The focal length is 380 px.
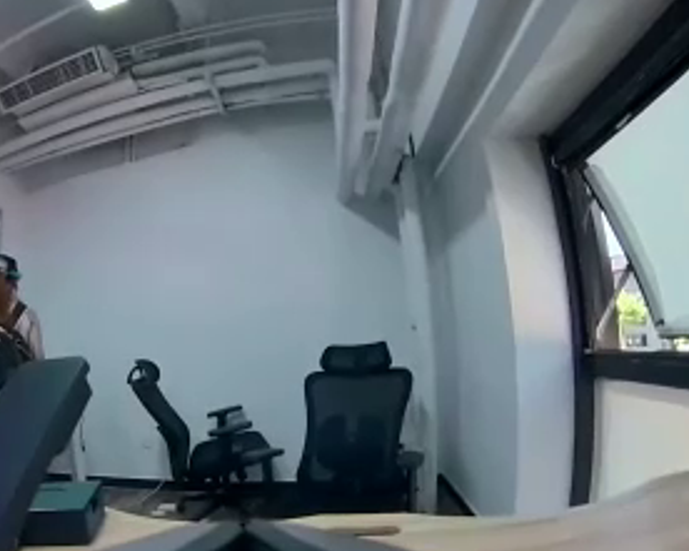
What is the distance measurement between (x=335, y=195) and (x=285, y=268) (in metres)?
0.593

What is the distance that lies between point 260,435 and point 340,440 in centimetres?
80.3

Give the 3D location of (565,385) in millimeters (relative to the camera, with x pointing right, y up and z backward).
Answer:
(840, -377, -1345)

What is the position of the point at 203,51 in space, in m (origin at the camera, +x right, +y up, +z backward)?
(-0.820, 1.474, -2.178)

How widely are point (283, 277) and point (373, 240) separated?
0.632 metres

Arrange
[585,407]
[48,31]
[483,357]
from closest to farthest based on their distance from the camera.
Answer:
[585,407], [483,357], [48,31]

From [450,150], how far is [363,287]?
38.37 inches

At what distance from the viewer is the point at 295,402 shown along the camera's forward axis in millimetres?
2300

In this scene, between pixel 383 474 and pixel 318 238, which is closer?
pixel 383 474

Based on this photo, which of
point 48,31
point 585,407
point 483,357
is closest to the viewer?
point 585,407

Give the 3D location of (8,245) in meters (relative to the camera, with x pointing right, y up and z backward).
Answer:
(-2.631, 0.349, -2.279)

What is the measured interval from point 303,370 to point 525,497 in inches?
57.52

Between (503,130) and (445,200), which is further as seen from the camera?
(445,200)

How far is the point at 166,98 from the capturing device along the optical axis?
2.178m

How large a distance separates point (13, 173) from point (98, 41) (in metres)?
1.321

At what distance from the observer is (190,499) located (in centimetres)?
188.1

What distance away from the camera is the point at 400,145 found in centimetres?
185.1

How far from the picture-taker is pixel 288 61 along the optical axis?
2.466 metres

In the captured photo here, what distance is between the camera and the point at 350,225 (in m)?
2.534

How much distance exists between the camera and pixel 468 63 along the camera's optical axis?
138.5cm

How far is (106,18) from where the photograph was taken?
2.030 meters

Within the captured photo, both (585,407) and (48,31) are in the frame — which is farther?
(48,31)

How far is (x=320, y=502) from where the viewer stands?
4.464 feet
